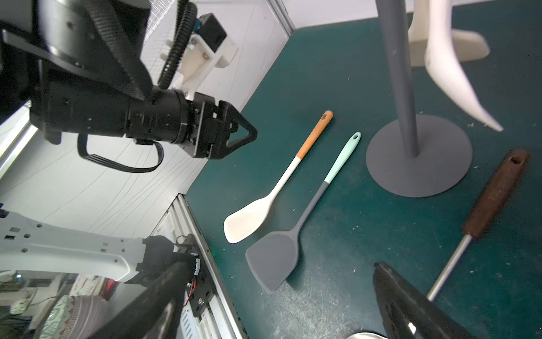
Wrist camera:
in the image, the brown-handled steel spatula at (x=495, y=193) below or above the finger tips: above
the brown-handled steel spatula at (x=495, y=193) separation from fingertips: 12 in
